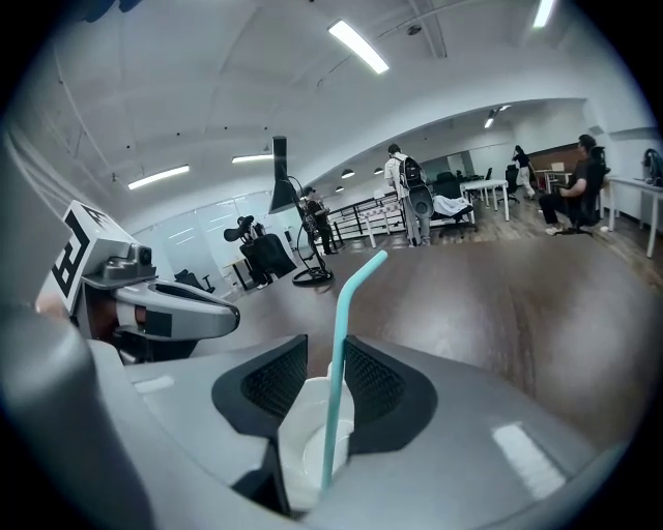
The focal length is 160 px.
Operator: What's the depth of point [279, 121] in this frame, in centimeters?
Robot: 299.0 cm
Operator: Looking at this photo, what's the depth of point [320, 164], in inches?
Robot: 153.5 in
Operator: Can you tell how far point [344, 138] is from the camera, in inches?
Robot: 123.9 in
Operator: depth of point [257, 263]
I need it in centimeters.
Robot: 140.1 cm
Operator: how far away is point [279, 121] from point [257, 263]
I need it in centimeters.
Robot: 384.9 cm
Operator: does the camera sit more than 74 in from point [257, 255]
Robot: no
